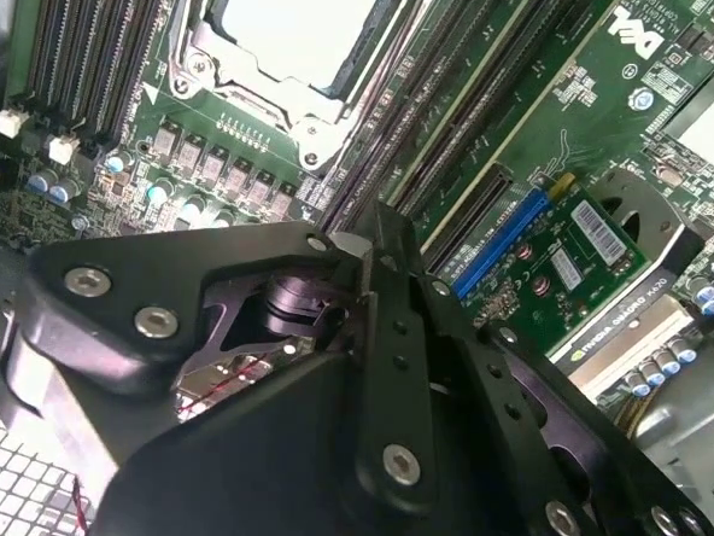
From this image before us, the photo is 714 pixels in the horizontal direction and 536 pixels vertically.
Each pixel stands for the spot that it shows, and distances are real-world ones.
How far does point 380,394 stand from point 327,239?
0.185 ft

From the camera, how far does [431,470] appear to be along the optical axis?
0.067 meters

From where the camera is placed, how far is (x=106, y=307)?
0.232 ft

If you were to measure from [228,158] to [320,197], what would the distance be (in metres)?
0.041

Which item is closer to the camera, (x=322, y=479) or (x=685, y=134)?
(x=322, y=479)

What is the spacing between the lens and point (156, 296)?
7.7cm

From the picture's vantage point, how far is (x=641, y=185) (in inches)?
5.82

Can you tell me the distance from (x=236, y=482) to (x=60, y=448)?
0.112ft

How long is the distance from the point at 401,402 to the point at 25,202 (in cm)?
21.5

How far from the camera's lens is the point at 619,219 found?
0.150 meters

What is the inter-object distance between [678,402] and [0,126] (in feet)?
1.046

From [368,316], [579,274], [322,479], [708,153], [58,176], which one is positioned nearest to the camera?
[322,479]

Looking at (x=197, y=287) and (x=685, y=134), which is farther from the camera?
(x=685, y=134)

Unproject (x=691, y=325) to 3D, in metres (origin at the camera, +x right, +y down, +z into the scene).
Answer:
(0.154, 0.026, 0.220)

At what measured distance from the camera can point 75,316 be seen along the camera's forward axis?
0.219 ft

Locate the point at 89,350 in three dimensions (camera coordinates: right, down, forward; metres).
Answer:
(-0.038, 0.012, 0.067)

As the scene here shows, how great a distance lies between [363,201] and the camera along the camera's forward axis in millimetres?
200

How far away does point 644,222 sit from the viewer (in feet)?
0.457

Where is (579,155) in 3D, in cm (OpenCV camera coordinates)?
(8.7, -4.4, 18.5)

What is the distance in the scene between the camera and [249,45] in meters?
0.164

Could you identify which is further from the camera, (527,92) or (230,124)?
(230,124)

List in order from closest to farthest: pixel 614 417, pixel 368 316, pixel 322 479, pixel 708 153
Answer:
pixel 322 479
pixel 368 316
pixel 708 153
pixel 614 417

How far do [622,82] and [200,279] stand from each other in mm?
164
